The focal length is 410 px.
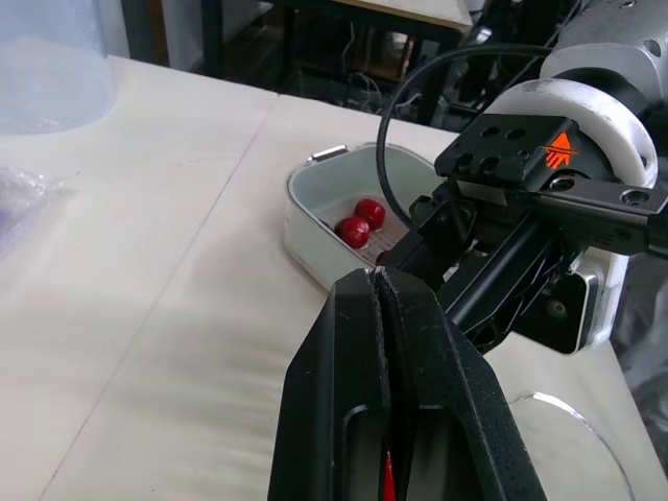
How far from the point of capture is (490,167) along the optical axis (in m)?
0.13

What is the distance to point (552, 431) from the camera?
301mm

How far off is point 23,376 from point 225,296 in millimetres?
141

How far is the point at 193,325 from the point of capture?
312 millimetres

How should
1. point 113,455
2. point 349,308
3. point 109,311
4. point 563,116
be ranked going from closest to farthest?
point 349,308 < point 563,116 < point 113,455 < point 109,311

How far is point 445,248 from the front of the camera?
0.490 feet

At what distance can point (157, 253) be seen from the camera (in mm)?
355

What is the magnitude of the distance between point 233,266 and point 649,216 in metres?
0.31

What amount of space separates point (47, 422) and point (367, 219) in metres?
0.29

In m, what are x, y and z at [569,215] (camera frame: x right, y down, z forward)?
(0.068, -0.010, 0.120)

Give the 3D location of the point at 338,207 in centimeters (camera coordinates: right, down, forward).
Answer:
(0.3, -4.4, 41.8)

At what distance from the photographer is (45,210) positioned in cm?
36.5

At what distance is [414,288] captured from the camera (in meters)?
0.08

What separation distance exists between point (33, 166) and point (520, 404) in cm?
49.1

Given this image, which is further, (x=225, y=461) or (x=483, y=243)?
(x=225, y=461)

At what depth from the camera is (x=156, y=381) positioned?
276 mm

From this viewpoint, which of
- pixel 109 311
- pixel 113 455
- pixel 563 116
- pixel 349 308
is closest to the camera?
pixel 349 308

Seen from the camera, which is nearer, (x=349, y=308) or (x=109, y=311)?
(x=349, y=308)

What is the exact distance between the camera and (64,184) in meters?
0.39

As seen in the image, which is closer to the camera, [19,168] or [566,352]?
[566,352]

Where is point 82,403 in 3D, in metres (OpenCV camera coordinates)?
(-0.160, 0.097, 0.258)

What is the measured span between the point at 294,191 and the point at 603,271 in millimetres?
249

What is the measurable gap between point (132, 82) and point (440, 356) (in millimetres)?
624
